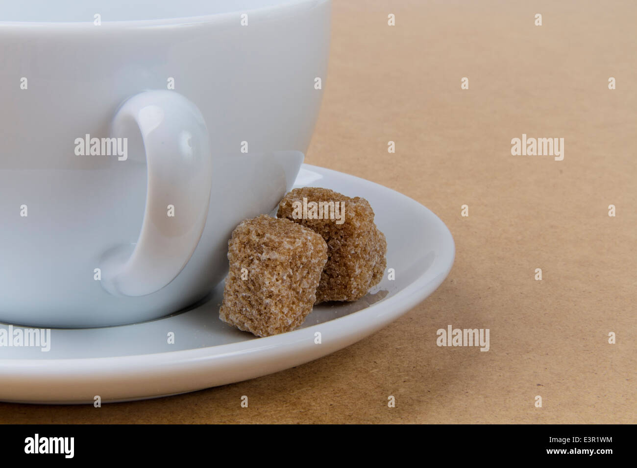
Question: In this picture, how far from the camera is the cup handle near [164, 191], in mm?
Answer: Around 188 millimeters.

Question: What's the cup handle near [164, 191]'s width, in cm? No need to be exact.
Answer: 1 centimeter, roughly.

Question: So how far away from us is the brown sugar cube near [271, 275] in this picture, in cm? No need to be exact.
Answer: I'd estimate 21 centimeters.

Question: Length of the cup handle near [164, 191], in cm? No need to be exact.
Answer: 3 centimeters or so.

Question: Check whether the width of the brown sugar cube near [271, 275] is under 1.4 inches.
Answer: Yep

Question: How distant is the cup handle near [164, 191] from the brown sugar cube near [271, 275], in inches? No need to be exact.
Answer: 1 inch or so.

